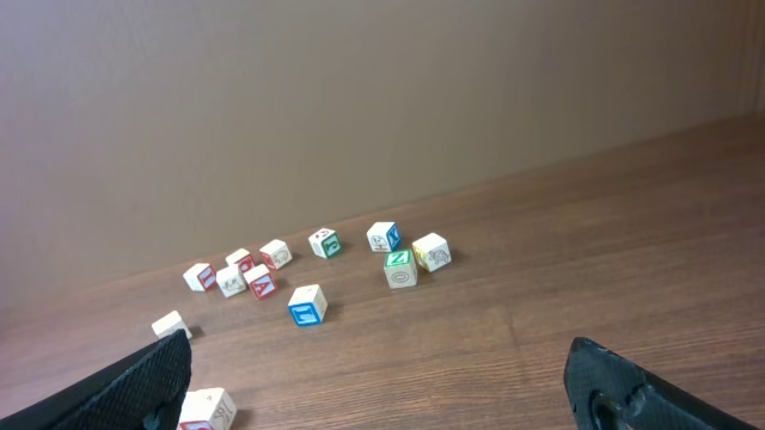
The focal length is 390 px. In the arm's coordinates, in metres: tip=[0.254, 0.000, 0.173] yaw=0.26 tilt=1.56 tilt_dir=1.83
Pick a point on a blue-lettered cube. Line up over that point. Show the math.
Blue-lettered cube: pixel (306, 306)
Spot straight below the gripper: below the picture
Error right in the picture ≈ -0.130 m
Error up in the picture ≈ 0.263 m
Picture right, in the arm's axes = (cos(yaw), sin(yaw)) = (cos(0.26), sin(0.26)) = (0.966, 0.257)
Picture up, in the arm's axes = (-sin(yaw), cos(yaw)) = (-0.257, 0.966)
Move = error right * picture right + error up * picture up = -0.130 * (0.966, 0.257) + 0.263 * (-0.257, 0.966) = (-0.193, 0.221) m
Goal = tip + move = (0.254, 0.000) + (-0.193, 0.221) = (0.061, 0.221) m
Distance to move = sqrt((-0.193)^2 + 0.221^2) = 0.293 m
Lined up before the move (within 0.02 m)? 0.293 >= 0.02, so no
